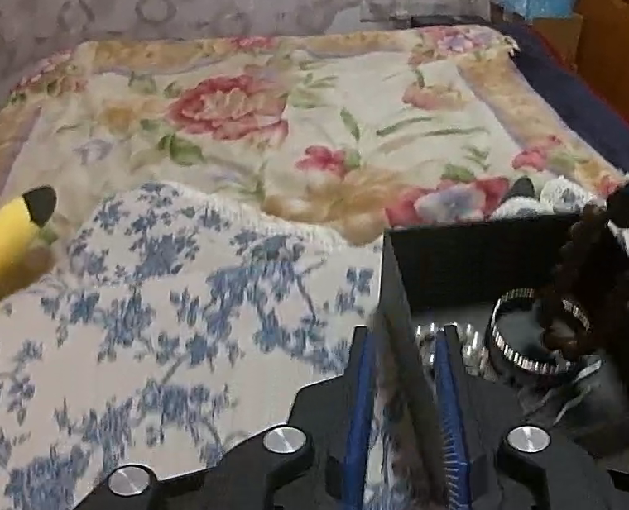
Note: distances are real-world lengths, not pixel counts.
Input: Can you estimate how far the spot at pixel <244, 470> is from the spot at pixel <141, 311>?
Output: 24.0 cm
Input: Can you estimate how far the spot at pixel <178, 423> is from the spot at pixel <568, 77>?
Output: 124.4 cm
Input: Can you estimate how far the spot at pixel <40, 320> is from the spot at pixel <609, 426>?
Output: 31.5 cm
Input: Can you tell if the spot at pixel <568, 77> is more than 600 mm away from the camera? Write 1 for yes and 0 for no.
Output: 1
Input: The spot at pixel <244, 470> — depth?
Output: 7.4 cm
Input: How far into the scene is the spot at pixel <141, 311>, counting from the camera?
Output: 29.5 cm
